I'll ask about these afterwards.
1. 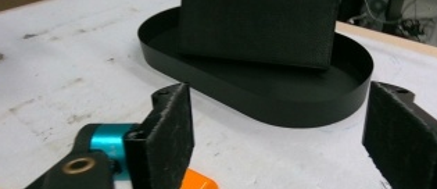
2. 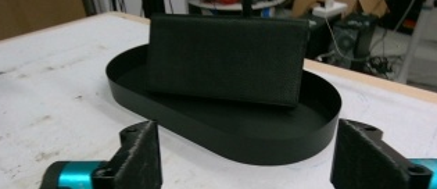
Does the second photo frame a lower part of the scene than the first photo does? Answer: No
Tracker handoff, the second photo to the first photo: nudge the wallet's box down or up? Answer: Up
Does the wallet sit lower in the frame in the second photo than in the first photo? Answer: Yes
